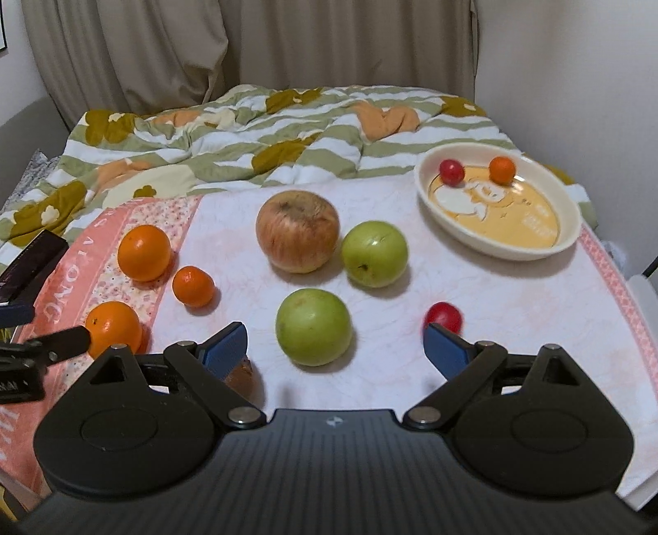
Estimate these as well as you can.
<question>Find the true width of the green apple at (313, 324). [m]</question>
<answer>0.050</answer>
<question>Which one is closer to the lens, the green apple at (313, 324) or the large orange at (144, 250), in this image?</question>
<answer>green apple</answer>
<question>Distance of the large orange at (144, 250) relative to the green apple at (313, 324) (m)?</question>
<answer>0.184</answer>
